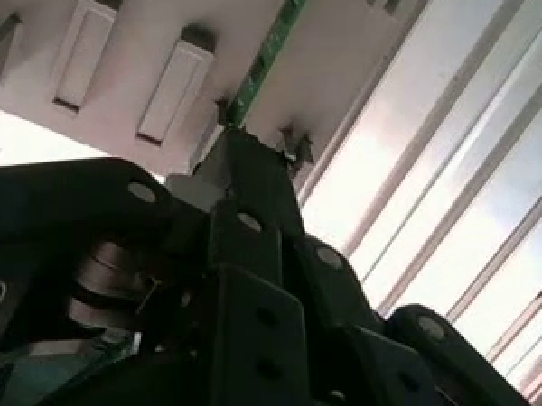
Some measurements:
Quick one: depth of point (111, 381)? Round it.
about 3 inches
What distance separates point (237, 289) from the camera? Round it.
about 4 inches
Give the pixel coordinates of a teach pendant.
teach pendant not visible
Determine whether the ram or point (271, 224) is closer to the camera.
point (271, 224)
